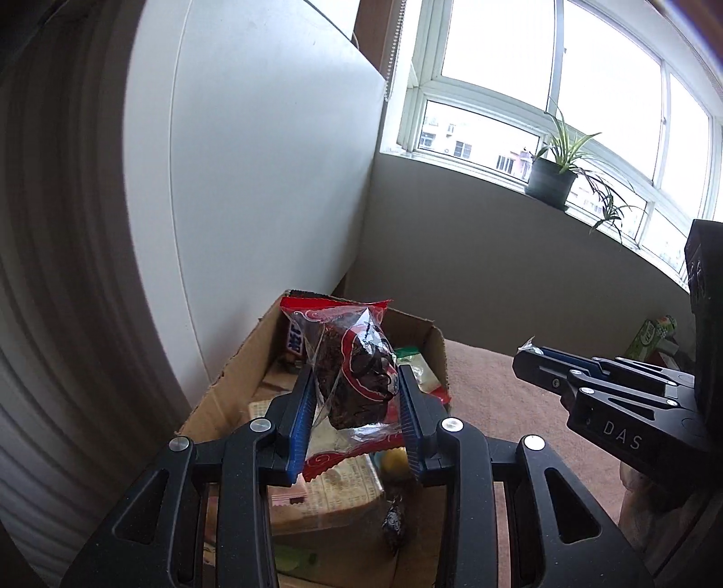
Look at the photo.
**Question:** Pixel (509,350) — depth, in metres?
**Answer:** about 0.834 metres

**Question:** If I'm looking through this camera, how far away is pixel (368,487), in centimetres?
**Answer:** about 15.0 centimetres

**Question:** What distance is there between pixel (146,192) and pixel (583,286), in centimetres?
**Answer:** about 98.6 centimetres

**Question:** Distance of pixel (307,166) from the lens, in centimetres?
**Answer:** about 33.2 centimetres

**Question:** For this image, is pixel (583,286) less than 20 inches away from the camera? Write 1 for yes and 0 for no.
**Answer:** 0

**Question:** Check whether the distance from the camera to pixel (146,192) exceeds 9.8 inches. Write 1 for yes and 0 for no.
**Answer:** 0

